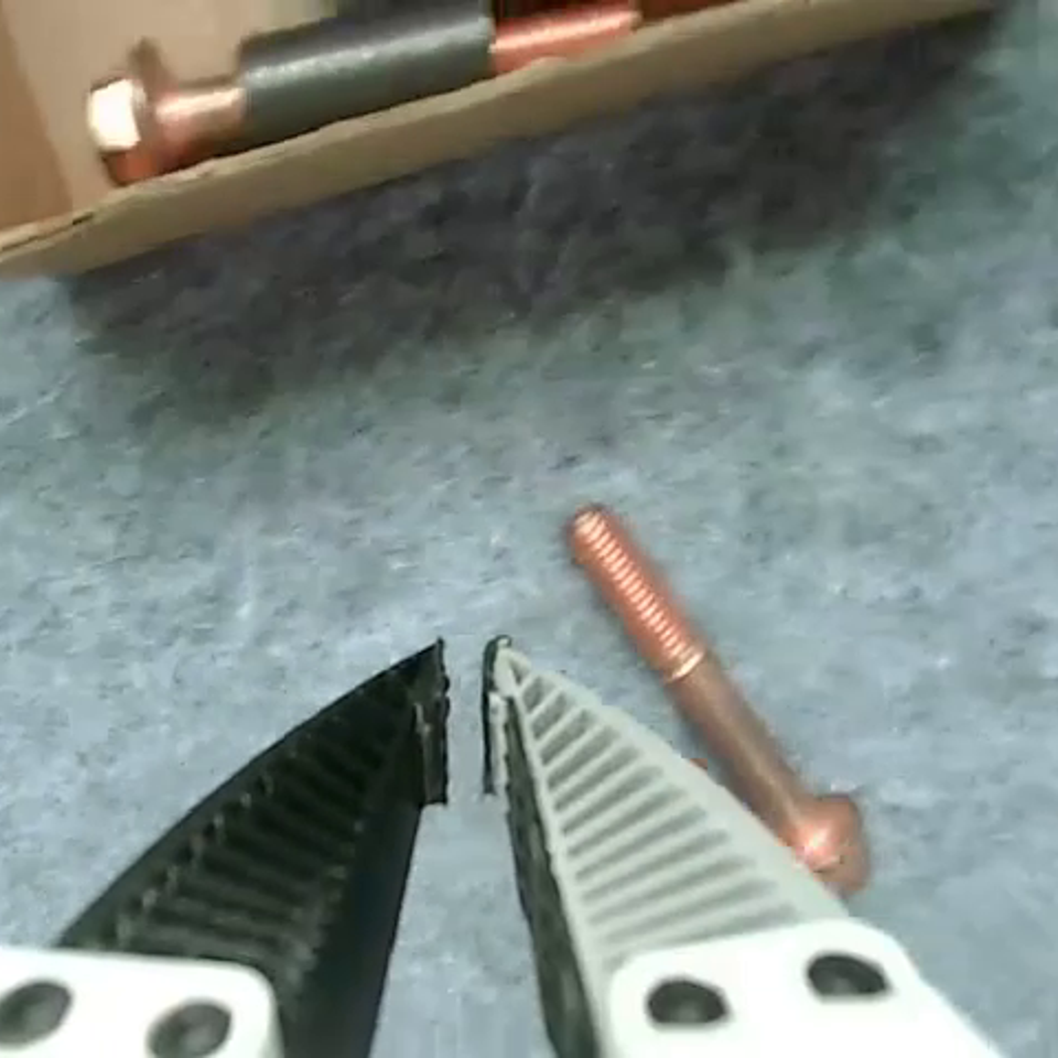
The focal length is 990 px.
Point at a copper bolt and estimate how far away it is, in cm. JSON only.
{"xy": [821, 825], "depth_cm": 16.1}
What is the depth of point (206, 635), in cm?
17.0
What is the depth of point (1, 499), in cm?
16.7
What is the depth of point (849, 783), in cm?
17.0
